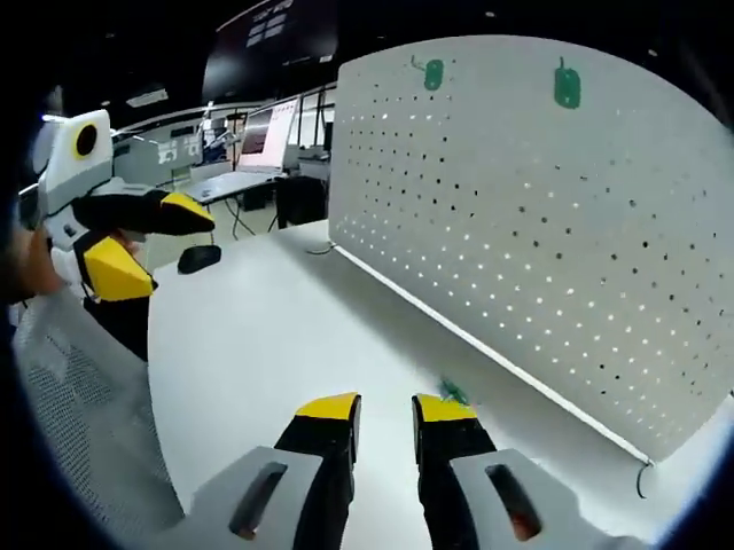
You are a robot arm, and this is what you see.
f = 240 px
Input: Tell me by how much the laptop at (266, 135) is farther from the camera than the spot at (452, 270). Roughly is fine.
Output: 31 centimeters, approximately.
Input: Let me know whether the plate at (551, 252) is farther from the camera than 10 centimeters. Return a boolean.
Output: true
Input: Which of the spot at (521, 190) and the spot at (432, 273) is at the greater distance from the camera?
Output: That would be the spot at (432, 273).
Input: Estimate depth: the spot at (532, 345). Roughly is fine.
Output: Roughly 23 centimeters from the viewpoint.
Input: Not the pixel distance, the real one: how far is the plate at (551, 252) from the laptop at (266, 135)? Roughly is fine.
Output: About 79 centimeters apart.
Input: Need depth of the spot at (301, 353) from the camera. Roughly is fine.
Output: Around 25 centimeters.
Input: I'm wondering how far the spot at (432, 273) is from the spot at (532, 345). Roughly is fine.
Output: About 16 centimeters, straight-line.
Input: I'd like the distance from the camera to the spot at (407, 213). Roughly is fine.
Output: Estimated at 31 centimeters.
